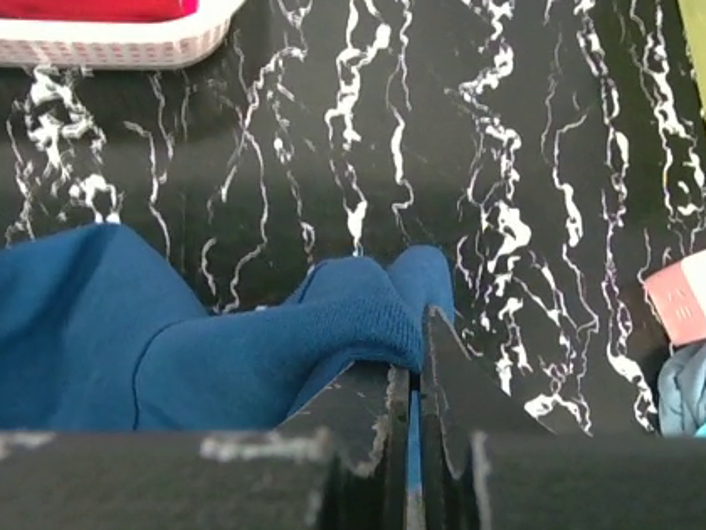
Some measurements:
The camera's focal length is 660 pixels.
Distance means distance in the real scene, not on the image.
The segment joining pixel [695, 281] and pixel [390, 249] has a length of 23cm.
Seen from the camera, of pixel [616, 14] and pixel [695, 281] the further one is pixel [616, 14].
Between pixel [562, 328] and pixel [441, 88], the distance is 22cm.
Pixel [526, 233] and pixel [599, 426] are 16cm apart.
The depth of pixel [526, 233] is 52cm.
Pixel [562, 328] has a depth from the camera of 50cm.
The camera depth at pixel [390, 249] is 50cm.
Along the camera's viewing axis, pixel [441, 88] is 54cm out.
